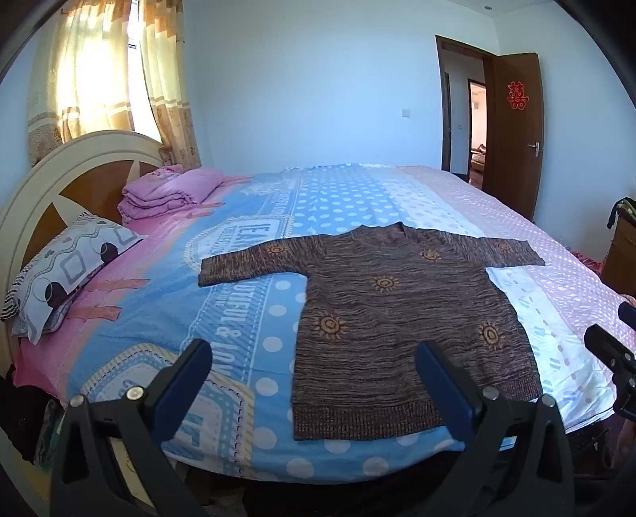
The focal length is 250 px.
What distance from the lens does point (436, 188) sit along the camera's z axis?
38.43 inches

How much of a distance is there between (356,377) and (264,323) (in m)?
0.174

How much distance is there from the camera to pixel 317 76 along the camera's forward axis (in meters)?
1.819

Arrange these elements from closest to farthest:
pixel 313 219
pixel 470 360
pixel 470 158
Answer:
pixel 470 360
pixel 313 219
pixel 470 158

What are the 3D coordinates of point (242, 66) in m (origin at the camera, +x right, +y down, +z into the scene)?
(-0.693, -2.064, 1.735)

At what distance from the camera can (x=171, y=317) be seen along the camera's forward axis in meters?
0.398

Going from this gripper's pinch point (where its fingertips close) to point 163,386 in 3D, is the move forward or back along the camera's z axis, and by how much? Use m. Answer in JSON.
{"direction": "back", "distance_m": 0.062}

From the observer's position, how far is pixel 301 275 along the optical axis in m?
0.497

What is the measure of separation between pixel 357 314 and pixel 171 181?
45.70 inches

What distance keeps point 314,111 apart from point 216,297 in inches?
88.87

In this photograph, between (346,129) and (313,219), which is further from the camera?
(346,129)

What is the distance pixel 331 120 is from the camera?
81.22 inches

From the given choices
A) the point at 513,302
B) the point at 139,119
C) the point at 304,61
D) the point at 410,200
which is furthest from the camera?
the point at 304,61

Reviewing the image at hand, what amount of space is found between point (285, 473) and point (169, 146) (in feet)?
5.861

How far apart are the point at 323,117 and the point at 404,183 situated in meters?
1.508

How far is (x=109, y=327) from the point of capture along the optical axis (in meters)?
0.363

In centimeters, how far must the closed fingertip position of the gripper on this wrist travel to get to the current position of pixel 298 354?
21.8

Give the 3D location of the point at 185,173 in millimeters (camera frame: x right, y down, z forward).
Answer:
(-707, -546, 1167)

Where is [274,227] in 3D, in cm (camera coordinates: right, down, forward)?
(-10.9, -12.6, 70.9)

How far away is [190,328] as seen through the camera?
0.377 m

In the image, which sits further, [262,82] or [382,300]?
[262,82]

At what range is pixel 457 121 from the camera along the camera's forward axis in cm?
313.2

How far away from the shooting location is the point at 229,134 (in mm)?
2145

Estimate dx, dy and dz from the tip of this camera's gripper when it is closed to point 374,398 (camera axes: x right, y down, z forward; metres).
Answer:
(0.081, 0.127, 0.139)

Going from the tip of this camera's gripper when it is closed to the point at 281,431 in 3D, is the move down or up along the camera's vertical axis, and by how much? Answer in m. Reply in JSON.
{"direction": "down", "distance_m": 0.160}

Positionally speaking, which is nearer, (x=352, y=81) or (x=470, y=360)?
(x=470, y=360)

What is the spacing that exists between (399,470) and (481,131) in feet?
17.871
